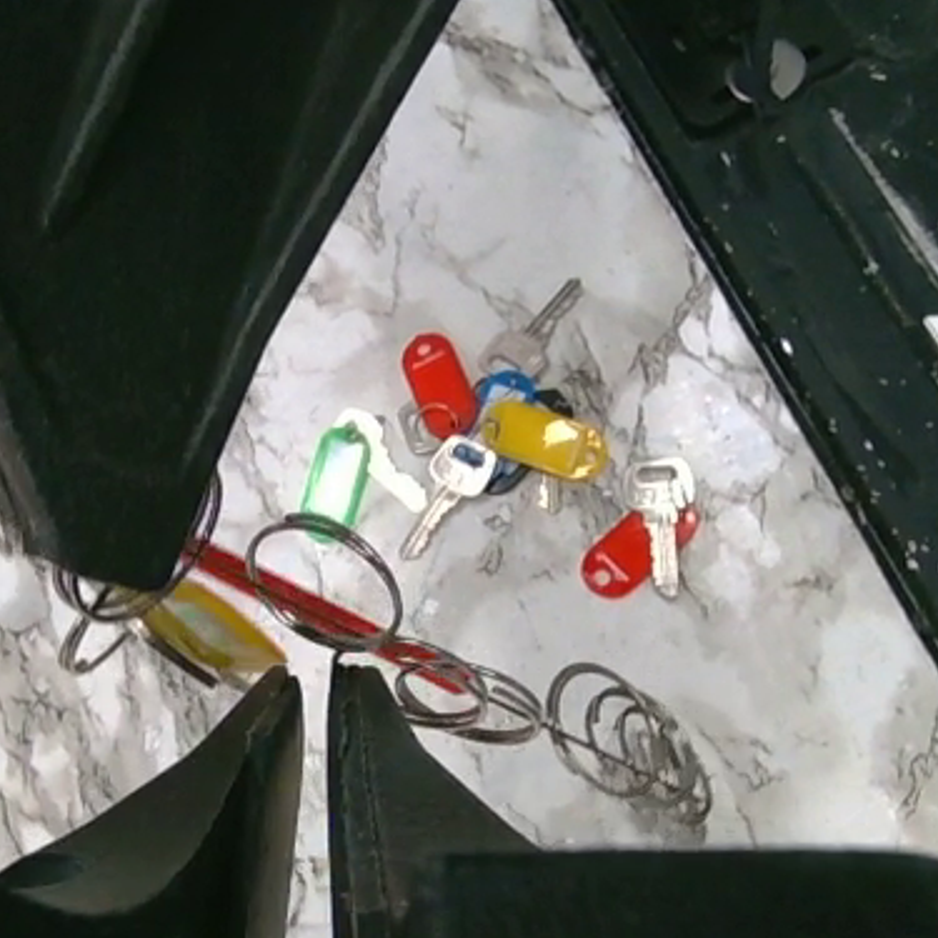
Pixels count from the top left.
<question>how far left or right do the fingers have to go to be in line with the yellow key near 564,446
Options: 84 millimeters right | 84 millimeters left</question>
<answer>84 millimeters right</answer>
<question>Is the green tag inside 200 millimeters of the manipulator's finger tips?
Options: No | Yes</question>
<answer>No</answer>
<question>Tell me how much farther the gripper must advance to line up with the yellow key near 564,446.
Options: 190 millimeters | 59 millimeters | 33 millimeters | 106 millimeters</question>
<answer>190 millimeters</answer>
